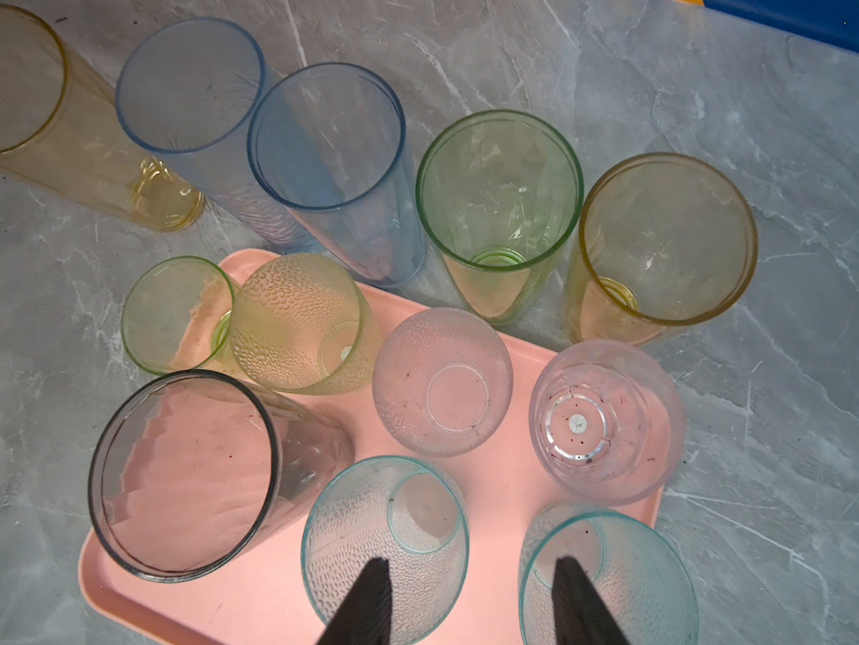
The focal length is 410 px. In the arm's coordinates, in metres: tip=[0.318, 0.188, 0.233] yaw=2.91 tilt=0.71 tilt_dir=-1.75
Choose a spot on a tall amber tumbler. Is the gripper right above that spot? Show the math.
Tall amber tumbler: at (19, 110)
Spot straight below the gripper: (495, 496)
Offset right in the image ≈ -0.298 m
Offset up in the image ≈ 0.222 m
Image right, in the arm's axes = (cos(yaw), sin(yaw)) = (cos(2.91), sin(2.91)) = (-0.973, 0.230)
Image up, in the arm's axes = (-sin(yaw), cos(yaw)) = (-0.230, -0.973)
Move = offset right * image right + offset up * image up = -0.298 * (-0.973, 0.230) + 0.222 * (-0.230, -0.973) = (0.239, -0.285) m
Goal = tip + move = (0.318, 0.188) + (0.239, -0.285) = (0.557, -0.097) m
Length of the move = sqrt(0.239^2 + (-0.285)^2) = 0.372 m
Lined up (within 0.02 m)? 0.372 >= 0.02, so no
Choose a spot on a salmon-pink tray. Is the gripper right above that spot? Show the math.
Salmon-pink tray: at (241, 620)
Spot straight below the gripper: (495, 496)
Offset right in the image ≈ -0.181 m
Offset up in the image ≈ -0.081 m
Image right, in the arm's axes = (cos(yaw), sin(yaw)) = (cos(2.91), sin(2.91)) = (-0.973, 0.230)
Image up, in the arm's axes = (-sin(yaw), cos(yaw)) = (-0.230, -0.973)
Move = offset right * image right + offset up * image up = -0.181 * (-0.973, 0.230) + (-0.081) * (-0.230, -0.973) = (0.195, 0.037) m
Goal = tip + move = (0.318, 0.188) + (0.195, 0.037) = (0.513, 0.225) m
Length of the move = sqrt(0.195^2 + 0.037^2) = 0.198 m
Lined up (within 0.02 m)? 0.198 >= 0.02, so no
